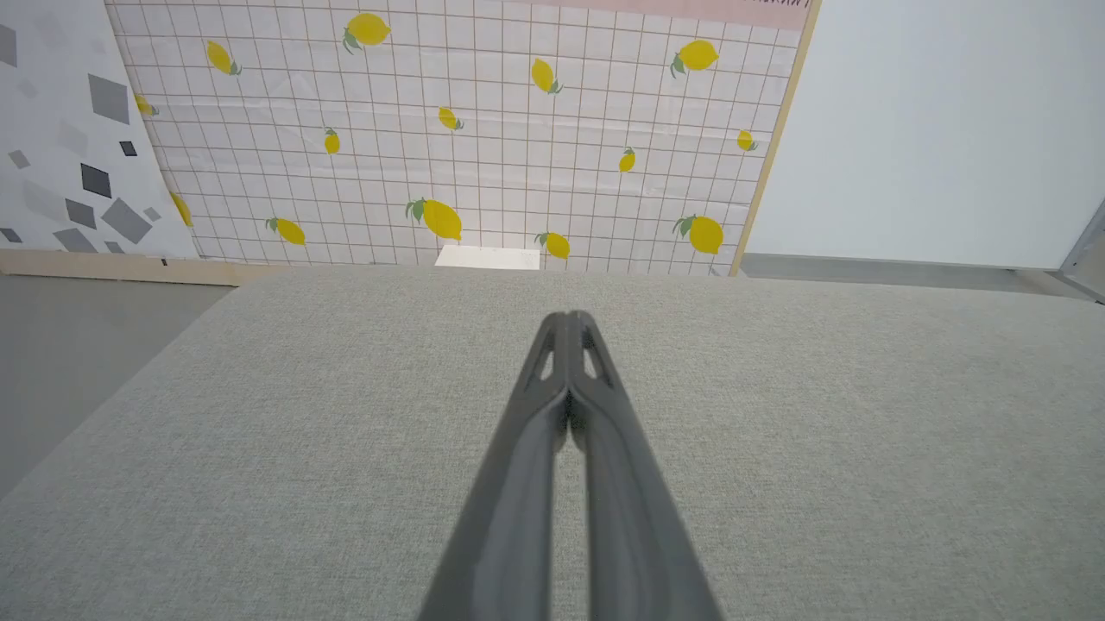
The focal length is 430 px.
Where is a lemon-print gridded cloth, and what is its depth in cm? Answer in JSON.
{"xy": [570, 122], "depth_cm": 76.5}
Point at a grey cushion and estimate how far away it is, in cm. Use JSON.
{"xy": [873, 419], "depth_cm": 27.5}
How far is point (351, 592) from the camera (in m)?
0.181
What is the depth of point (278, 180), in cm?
81.8
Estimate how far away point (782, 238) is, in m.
1.068
